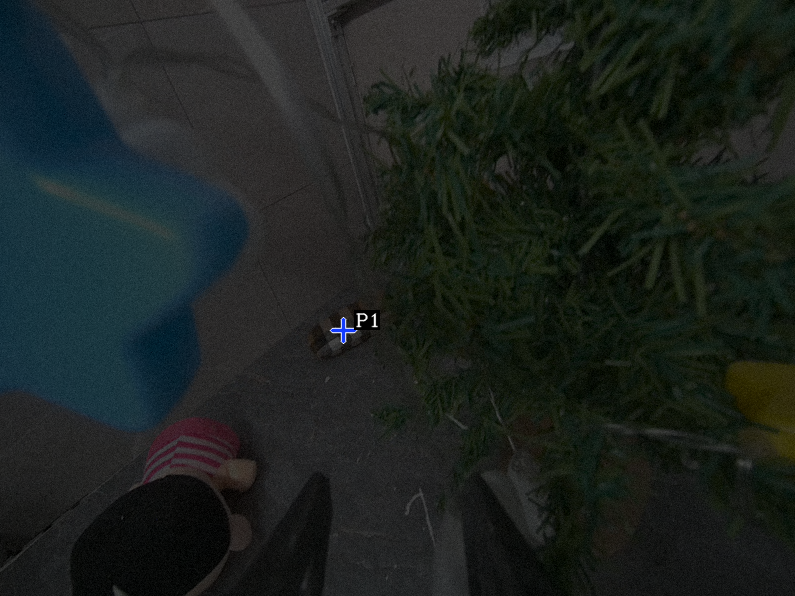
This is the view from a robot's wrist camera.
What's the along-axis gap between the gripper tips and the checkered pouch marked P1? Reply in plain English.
Around 35.1cm forward.

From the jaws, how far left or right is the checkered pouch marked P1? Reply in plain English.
Just about 8.6cm left.

